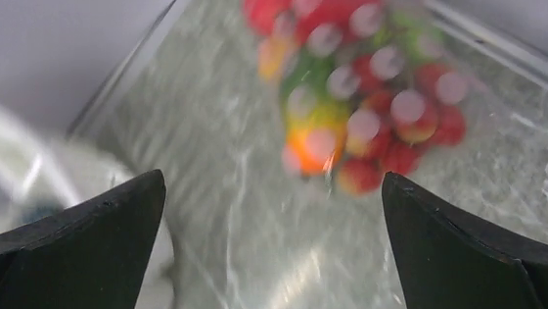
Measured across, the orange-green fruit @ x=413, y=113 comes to 3.8 cm.
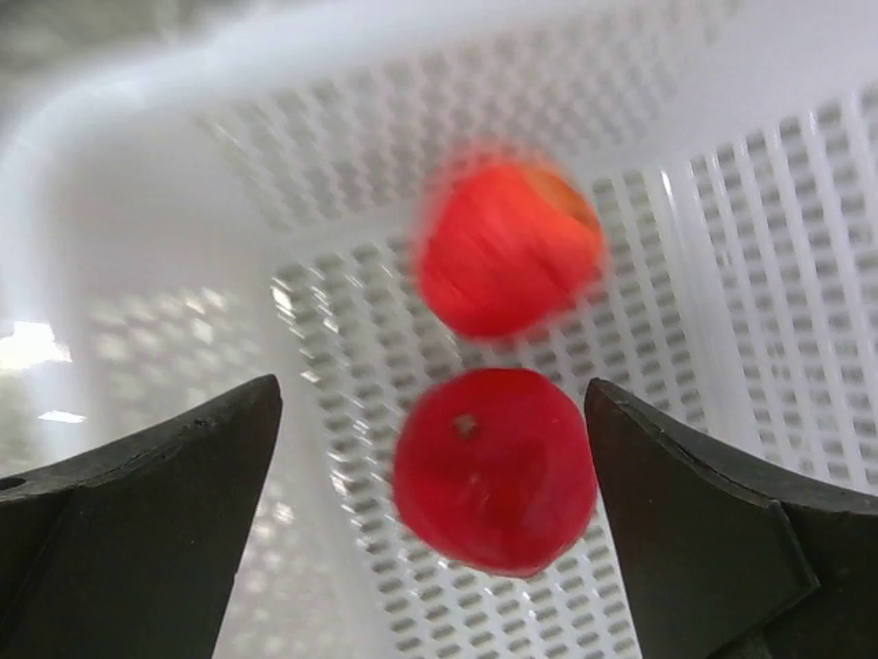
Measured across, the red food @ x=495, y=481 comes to 7.5 cm.
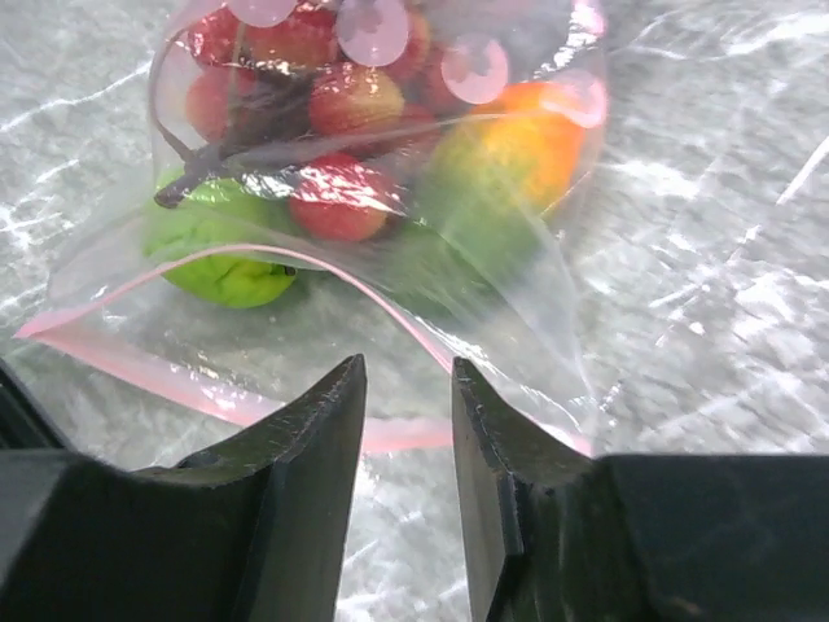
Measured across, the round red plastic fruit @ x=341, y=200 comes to 3.3 cm.
